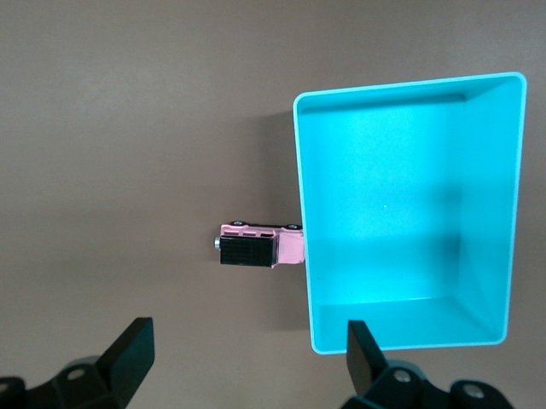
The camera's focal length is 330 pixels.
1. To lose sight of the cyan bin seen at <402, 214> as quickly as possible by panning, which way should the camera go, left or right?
left
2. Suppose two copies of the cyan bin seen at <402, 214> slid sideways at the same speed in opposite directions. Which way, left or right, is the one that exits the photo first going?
right
